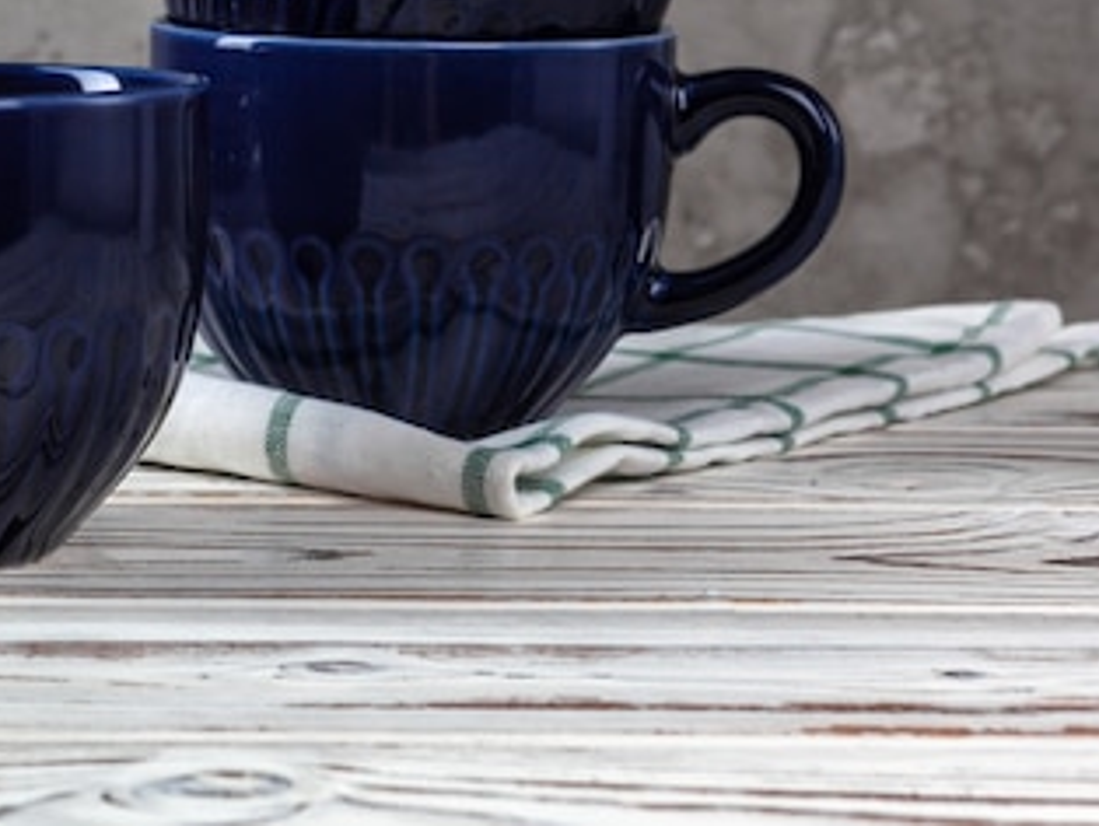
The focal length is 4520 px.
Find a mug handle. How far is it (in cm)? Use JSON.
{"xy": [789, 229], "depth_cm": 92.3}
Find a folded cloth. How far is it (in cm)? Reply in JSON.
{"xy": [642, 407], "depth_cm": 94.1}
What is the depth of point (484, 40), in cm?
90.6
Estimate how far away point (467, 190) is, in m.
0.890
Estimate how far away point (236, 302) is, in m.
0.916
